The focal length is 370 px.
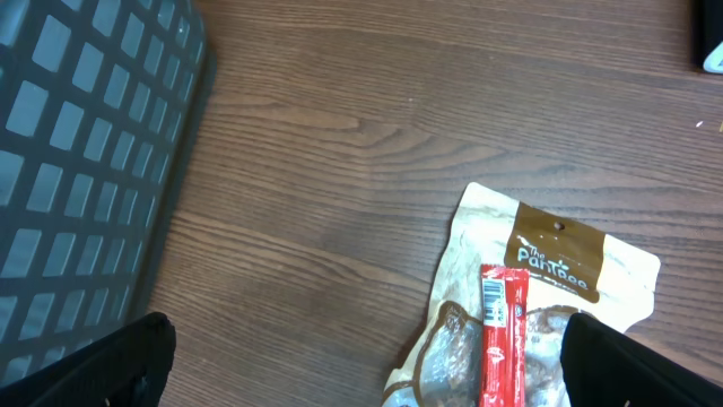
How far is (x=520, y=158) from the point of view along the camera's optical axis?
12.23 inches

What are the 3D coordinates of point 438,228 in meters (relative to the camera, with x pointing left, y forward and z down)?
(-0.062, 0.308, 0.020)

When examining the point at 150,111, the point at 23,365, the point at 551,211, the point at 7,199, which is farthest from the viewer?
the point at 551,211

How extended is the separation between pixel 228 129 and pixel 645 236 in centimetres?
37.2

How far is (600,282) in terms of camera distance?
0.270 metres

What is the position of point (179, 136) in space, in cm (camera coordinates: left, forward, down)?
(15.9, 31.4, -5.9)

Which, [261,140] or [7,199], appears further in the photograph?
[261,140]

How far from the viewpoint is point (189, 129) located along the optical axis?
337mm

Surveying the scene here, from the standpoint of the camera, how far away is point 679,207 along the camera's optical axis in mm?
287

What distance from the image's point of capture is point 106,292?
0.263 meters

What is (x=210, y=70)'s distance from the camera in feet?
1.167

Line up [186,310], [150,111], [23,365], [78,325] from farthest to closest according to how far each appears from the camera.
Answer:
[186,310], [150,111], [78,325], [23,365]

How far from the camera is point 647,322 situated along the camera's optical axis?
27.4 cm

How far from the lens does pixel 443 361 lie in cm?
26.9

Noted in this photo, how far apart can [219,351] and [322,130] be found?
0.214 metres

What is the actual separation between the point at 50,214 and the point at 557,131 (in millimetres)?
365

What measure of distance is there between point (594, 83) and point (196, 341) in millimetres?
413

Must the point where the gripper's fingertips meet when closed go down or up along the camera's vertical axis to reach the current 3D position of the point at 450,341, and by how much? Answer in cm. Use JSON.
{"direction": "down", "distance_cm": 6.9}

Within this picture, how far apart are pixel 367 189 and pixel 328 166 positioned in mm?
42

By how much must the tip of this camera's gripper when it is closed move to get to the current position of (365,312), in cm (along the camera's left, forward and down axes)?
(-0.2, 20.8, 5.5)

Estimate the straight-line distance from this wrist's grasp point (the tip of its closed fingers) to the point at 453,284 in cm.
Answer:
20.1

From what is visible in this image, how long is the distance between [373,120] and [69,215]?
0.234 metres

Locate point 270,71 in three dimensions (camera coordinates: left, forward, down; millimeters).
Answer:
(92, 359, -130)

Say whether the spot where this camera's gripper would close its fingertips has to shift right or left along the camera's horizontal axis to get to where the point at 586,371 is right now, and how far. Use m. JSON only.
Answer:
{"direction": "right", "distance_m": 0.048}

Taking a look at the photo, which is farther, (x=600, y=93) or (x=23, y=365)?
(x=600, y=93)

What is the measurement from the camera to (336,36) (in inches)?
14.05

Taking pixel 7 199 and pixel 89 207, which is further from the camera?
pixel 89 207
